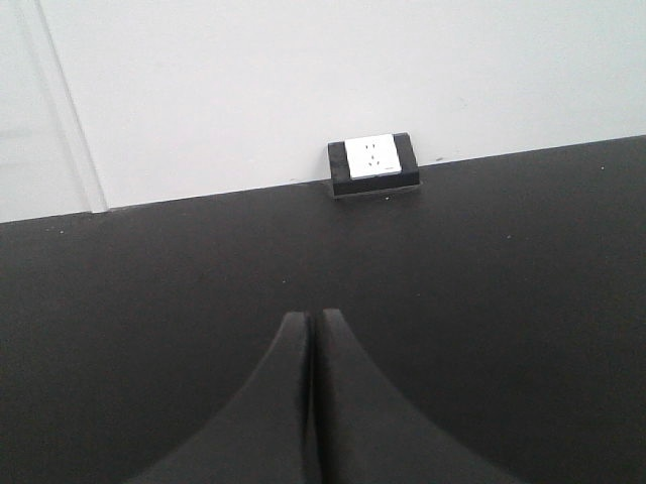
the spot at pixel [487, 235] distance to camera	65 cm
far object the spot at pixel [116, 336] vs the spot at pixel [627, 430]	the spot at pixel [116, 336]
the spot at pixel [524, 387] or the spot at pixel [63, 204] farther away	the spot at pixel [63, 204]
3D dist the spot at pixel [627, 430] to the spot at pixel [465, 314]	17 cm
the spot at pixel [188, 404] depth estimate	44 cm
the spot at pixel [465, 314] camera range	51 cm
